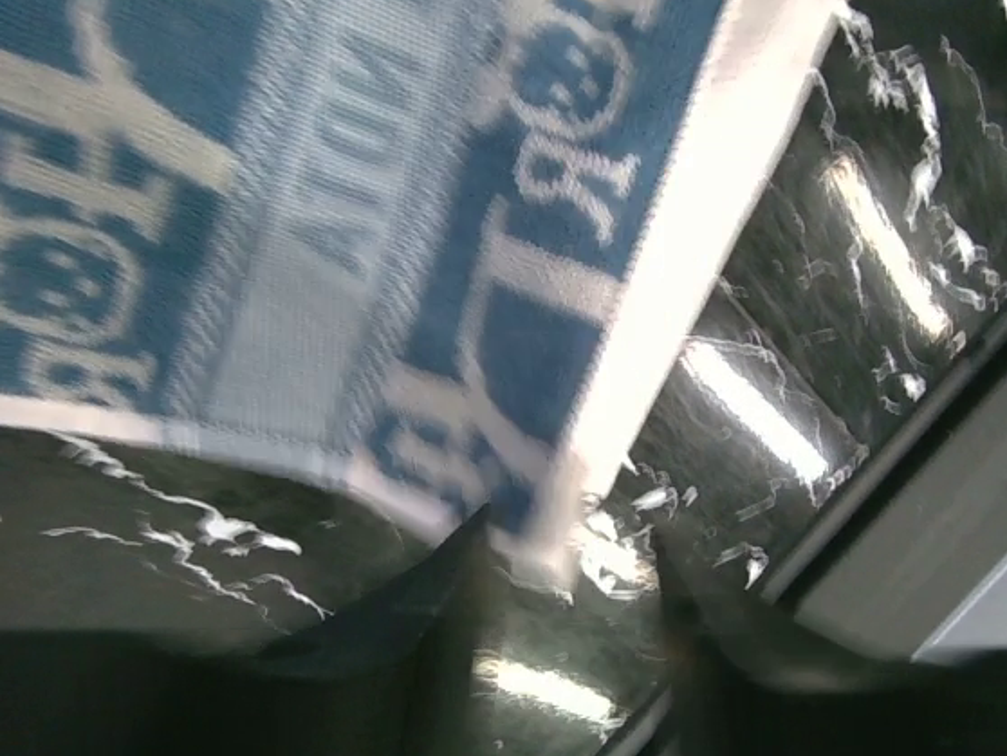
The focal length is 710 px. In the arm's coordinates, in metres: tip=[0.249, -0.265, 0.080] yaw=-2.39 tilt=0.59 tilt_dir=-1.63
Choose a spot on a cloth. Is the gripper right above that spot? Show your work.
Cloth: at (383, 248)
Where the gripper would land: (470, 401)
Offset right in the picture ≈ -0.022 m
Offset up in the picture ≈ 0.049 m
Picture right, in the arm's axes = (cos(yaw), sin(yaw)) = (cos(-2.39), sin(-2.39)) = (-0.731, -0.683)
Picture up, in the arm's axes = (-sin(yaw), cos(yaw)) = (0.683, -0.731)
Move = offset right × picture right + offset up × picture up = -0.022 × (-0.731, -0.683) + 0.049 × (0.683, -0.731) = (0.050, -0.021) m
Target = tip + move = (0.249, -0.265) + (0.050, -0.021) = (0.299, -0.286) m
Distance to move = √(0.050² + (-0.021)²) = 0.054 m
Lined up (within 0.02 m)? 0.054 ≥ 0.02, so no
